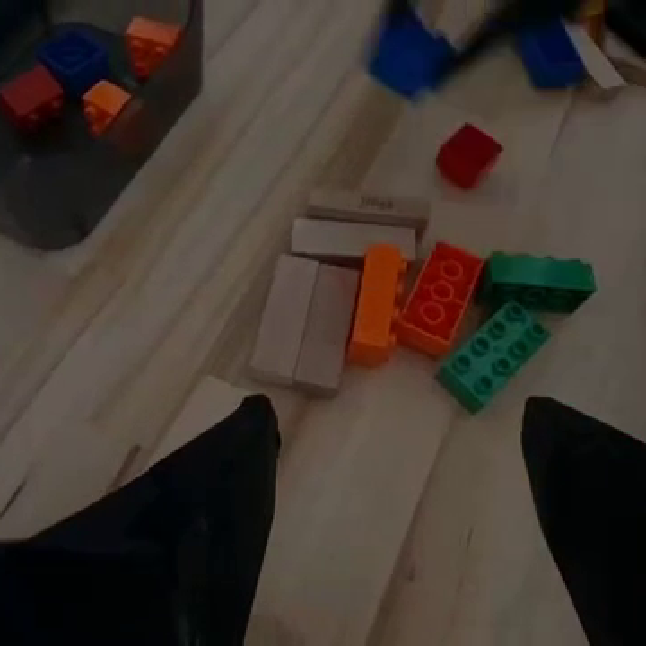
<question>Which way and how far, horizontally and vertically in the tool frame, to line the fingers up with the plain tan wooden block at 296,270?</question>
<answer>left by 4.4 centimeters / down by 2.9 centimeters</answer>
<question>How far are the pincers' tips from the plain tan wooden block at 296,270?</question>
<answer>24.1 centimeters</answer>
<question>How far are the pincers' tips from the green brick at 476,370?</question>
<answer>22.0 centimeters</answer>
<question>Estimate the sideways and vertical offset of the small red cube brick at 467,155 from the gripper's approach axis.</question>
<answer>right by 6.4 centimeters / up by 3.2 centimeters</answer>
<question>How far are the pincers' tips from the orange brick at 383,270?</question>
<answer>22.4 centimeters</answer>
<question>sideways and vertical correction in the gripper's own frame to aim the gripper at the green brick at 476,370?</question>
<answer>right by 5.7 centimeters / down by 7.6 centimeters</answer>
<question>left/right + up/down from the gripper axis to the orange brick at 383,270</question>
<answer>right by 0.5 centimeters / down by 2.6 centimeters</answer>
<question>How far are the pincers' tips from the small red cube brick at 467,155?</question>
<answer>31.4 centimeters</answer>
